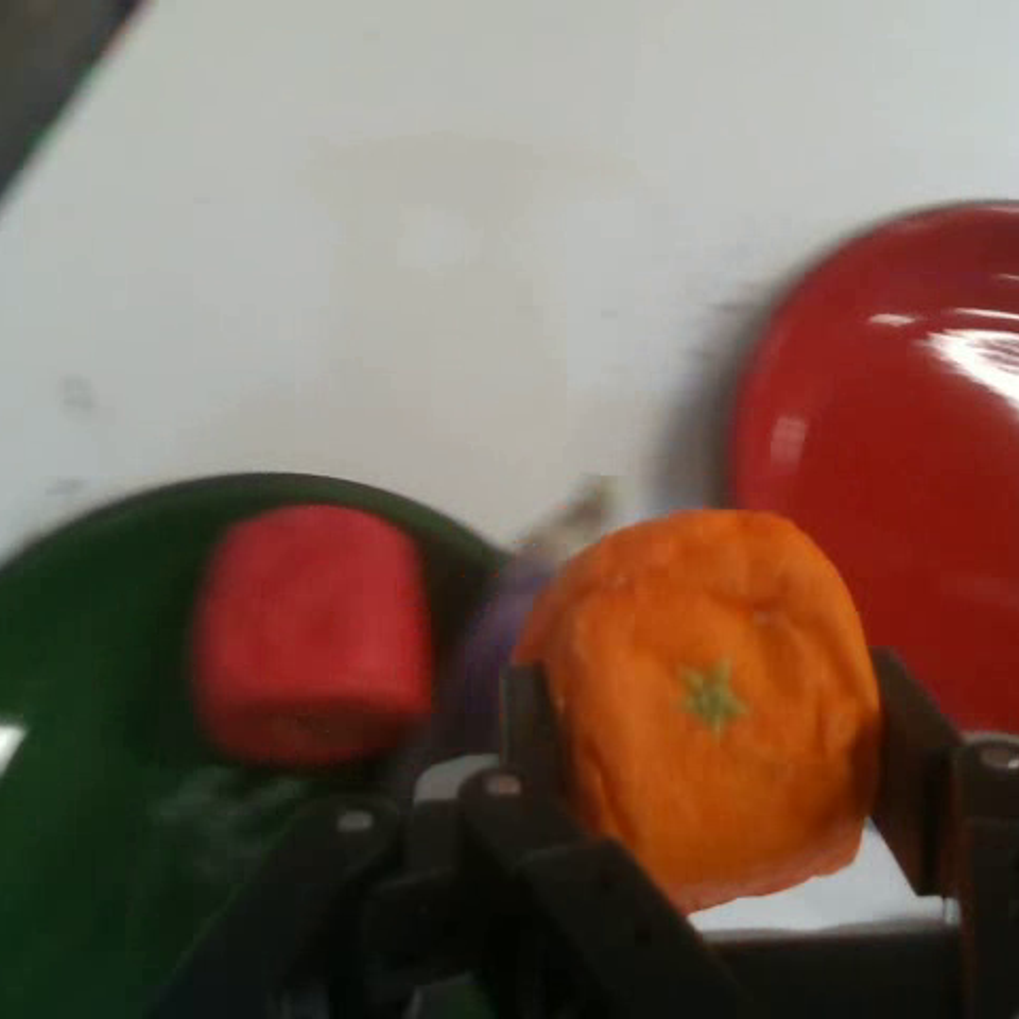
grip width for the orange toy fruit at column 699, row 642: 1.7 inches
depth at the orange toy fruit at column 699, row 642: 6.6 inches
measured depth of the red plate at column 943, row 393: 18.9 inches
